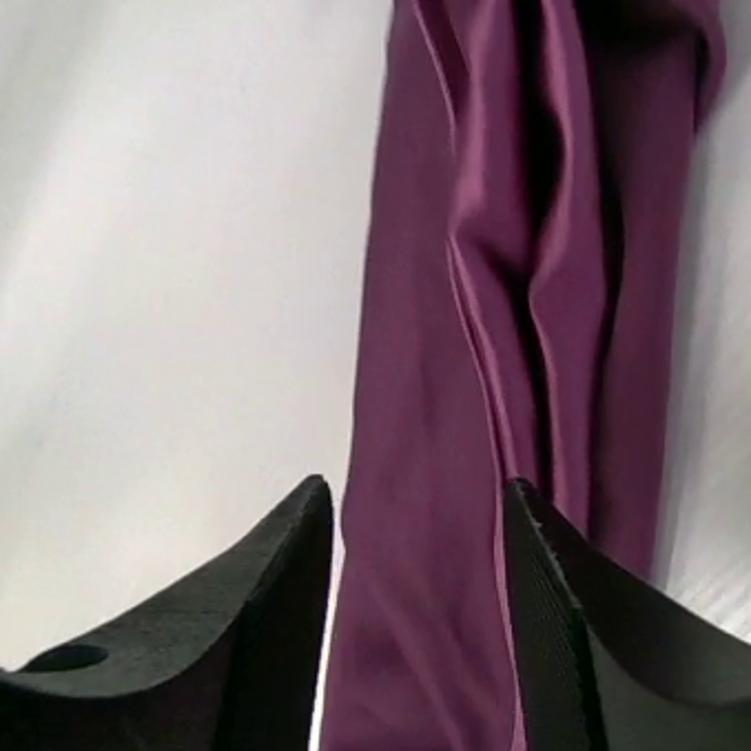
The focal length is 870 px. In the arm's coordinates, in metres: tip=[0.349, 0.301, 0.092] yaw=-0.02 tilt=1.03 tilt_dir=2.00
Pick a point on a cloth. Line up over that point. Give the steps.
Cloth: at (554, 56)
Going straight down, the gripper lands at: (595, 471)
Error right in the image: about 0.009 m, ignoring height (the point only appears left of the landing spot because of the viewpoint)
Error up in the image: about 0.085 m
Image right, in the arm's axes = (cos(yaw), sin(yaw)) = (cos(-0.02), sin(-0.02)) = (1.000, -0.020)
Image up, in the arm's axes = (-sin(yaw), cos(yaw)) = (0.020, 1.000)
Move = error right * image right + error up * image up = 0.009 * (1.000, -0.020) + 0.085 * (0.020, 1.000) = (0.011, 0.085) m
Target = tip + move = (0.349, 0.301) + (0.011, 0.085) = (0.360, 0.386) m
Distance to move = sqrt(0.011^2 + 0.085^2) = 0.086 m
Lined up before the move (within 0.02 m)? 0.086 >= 0.02, so no
